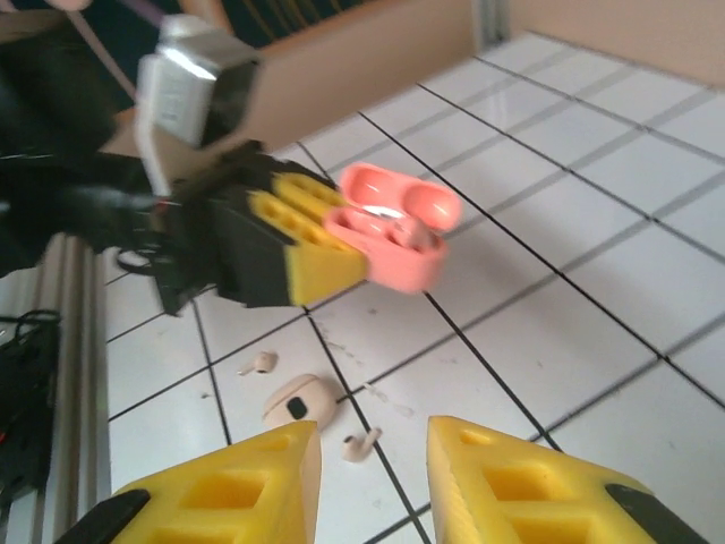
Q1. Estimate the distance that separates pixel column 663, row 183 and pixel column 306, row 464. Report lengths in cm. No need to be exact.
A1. Roughly 46 cm

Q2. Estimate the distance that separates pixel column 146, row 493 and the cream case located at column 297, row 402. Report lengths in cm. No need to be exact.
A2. Roughly 27 cm

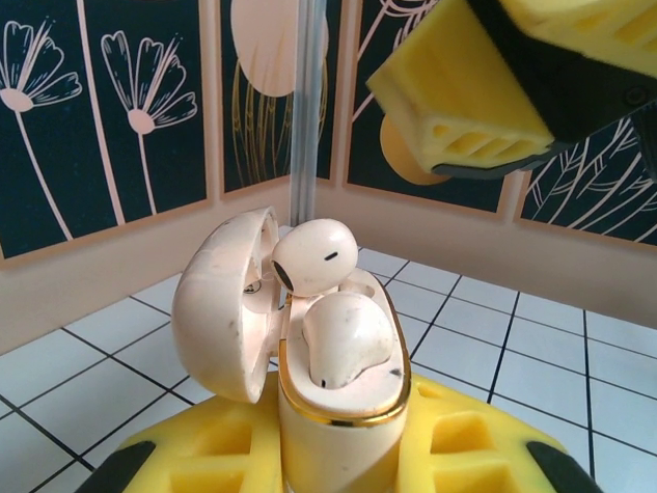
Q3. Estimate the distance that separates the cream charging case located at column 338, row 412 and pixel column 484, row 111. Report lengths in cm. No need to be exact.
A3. Roughly 8 cm

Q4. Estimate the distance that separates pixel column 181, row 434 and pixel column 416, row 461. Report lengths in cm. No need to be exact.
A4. Roughly 4 cm

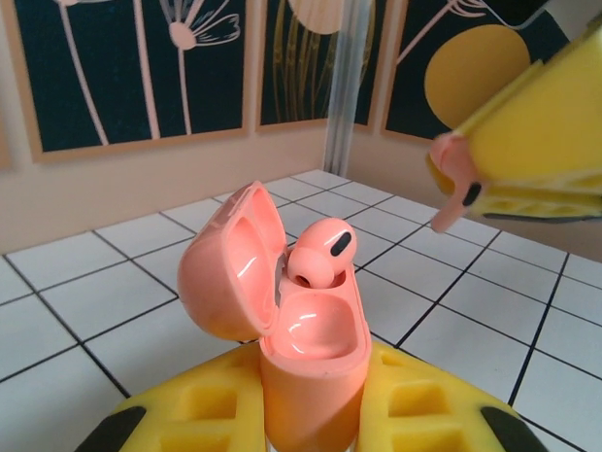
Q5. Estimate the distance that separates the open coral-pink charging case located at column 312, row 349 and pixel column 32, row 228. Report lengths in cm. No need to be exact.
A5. Roughly 50 cm

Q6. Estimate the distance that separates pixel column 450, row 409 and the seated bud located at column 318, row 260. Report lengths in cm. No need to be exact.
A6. Roughly 4 cm

